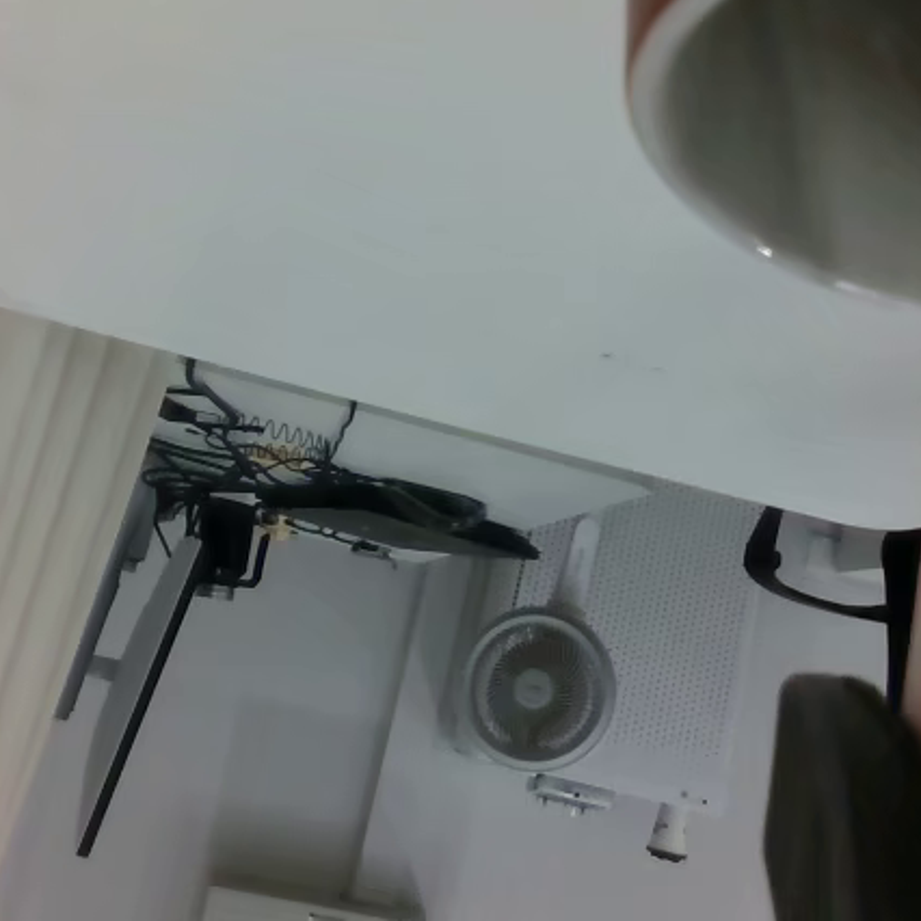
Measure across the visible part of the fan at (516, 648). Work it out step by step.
Physical size ≈ 11.3 cm
Opposite edges: (470, 653), (599, 640)
Size in pixels = √((599 - 470)² + (653 - 640)²) = 130 px
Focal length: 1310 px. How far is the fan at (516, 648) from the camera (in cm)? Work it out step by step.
Depth = focal length × physical size / size in pixels = 1310 × 11.3 / 130 = 113.9 cm
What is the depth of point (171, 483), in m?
1.104
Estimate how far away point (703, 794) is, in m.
1.118
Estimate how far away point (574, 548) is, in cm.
106.1
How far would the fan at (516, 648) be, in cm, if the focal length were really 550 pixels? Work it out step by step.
Depth = focal length × physical size / size in pixels = 550 × 11.3 / 130 = 47.8 cm
